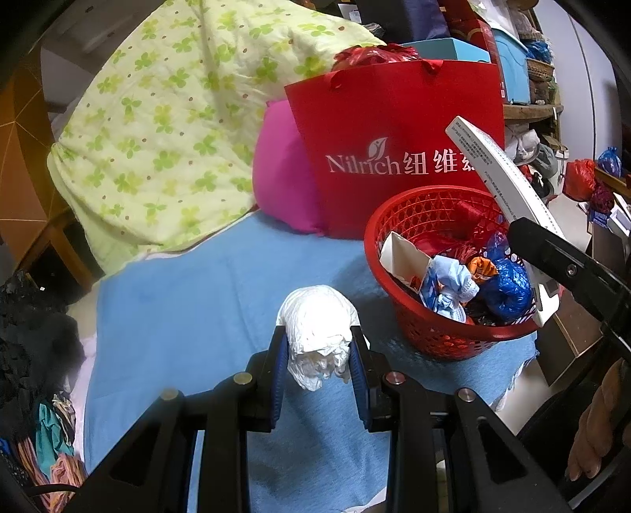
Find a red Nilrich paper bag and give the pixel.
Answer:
(398, 145)

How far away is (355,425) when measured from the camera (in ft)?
0.762

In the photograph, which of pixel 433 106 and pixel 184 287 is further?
pixel 184 287

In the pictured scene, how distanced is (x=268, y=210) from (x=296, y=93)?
0.398m

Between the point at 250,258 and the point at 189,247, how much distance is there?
38.1 centimetres

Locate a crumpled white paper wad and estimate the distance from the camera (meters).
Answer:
(317,327), 0.102 meters

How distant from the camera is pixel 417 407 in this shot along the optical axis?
0.061 m

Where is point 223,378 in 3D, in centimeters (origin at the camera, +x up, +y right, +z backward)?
(-16.3, -13.9, -32.3)

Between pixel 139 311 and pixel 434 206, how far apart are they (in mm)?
752

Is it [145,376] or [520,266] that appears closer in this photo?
[520,266]

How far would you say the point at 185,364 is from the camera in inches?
14.44

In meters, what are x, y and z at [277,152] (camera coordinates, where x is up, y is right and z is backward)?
(0.281, -0.087, -0.524)

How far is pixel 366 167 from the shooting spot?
13.72 inches

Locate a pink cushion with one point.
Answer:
(284,177)

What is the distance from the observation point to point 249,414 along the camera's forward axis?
0.215 feet

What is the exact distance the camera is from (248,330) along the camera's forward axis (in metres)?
0.384

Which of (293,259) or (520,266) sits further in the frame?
(293,259)

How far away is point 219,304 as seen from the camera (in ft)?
1.531

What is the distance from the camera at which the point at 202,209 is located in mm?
860

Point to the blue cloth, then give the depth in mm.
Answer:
(196, 299), 508 mm

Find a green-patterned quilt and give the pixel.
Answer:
(165, 138)

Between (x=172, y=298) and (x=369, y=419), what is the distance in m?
0.622

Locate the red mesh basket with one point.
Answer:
(434,327)
